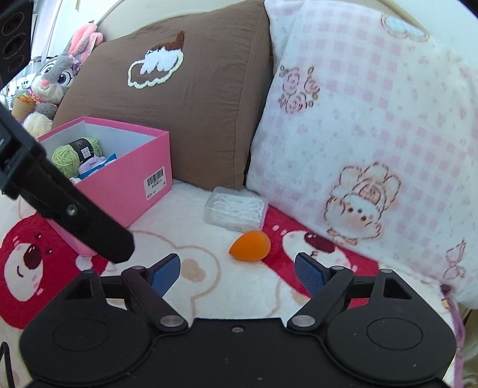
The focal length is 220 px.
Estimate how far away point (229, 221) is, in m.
0.33
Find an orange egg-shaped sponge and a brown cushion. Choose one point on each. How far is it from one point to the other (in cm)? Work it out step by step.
Orange egg-shaped sponge: pixel (250, 245), depth ≈ 27.6 cm
Brown cushion: pixel (179, 89), depth ≈ 32.4 cm
Gap across the image ≈ 26.7 cm
Depth gap = 32.4 − 27.6 = 4.8 cm
Distance = √(gap across the image² + depth gap²) = √(26.7² + 4.8²) = 27.1 cm
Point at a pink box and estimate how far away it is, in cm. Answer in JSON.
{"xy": [125, 182], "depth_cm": 27.5}
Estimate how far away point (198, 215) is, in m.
0.35
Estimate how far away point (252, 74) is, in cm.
31.1
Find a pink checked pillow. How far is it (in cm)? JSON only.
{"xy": [358, 134], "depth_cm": 25.5}
